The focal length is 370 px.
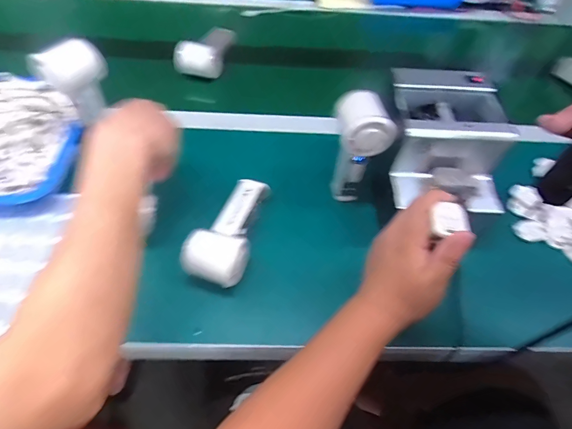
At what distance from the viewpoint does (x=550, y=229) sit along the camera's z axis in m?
0.492

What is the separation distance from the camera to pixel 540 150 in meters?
0.535

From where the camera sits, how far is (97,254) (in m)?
0.301

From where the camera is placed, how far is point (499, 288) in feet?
1.537

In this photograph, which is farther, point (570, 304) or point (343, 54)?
point (343, 54)

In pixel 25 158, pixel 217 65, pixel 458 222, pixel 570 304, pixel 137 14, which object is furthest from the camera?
pixel 137 14

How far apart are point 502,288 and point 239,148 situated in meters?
0.433

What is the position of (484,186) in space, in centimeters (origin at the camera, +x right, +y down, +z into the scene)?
(23.1, -3.3, 42.8)

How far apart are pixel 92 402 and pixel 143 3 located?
83.8 cm

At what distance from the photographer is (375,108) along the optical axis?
427 millimetres

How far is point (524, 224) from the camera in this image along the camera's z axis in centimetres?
50.1

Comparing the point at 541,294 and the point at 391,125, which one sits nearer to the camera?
the point at 391,125

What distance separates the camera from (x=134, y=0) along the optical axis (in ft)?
2.680

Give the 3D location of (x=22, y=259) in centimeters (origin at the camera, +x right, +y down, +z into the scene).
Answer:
(-32.0, 5.4, 44.5)

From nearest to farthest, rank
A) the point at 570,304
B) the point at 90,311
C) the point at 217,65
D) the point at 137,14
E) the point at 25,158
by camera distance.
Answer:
1. the point at 90,311
2. the point at 570,304
3. the point at 25,158
4. the point at 217,65
5. the point at 137,14

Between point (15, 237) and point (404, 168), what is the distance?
48.6cm

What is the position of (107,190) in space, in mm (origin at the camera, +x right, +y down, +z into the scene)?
(-154, -21, 317)

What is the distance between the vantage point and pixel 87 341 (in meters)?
0.281

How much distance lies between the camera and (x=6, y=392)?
0.792 ft

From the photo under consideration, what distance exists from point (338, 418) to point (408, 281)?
129 mm

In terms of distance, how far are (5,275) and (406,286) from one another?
17.73 inches

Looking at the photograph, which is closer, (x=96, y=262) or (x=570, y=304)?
(x=96, y=262)

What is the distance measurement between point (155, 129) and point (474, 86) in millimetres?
372
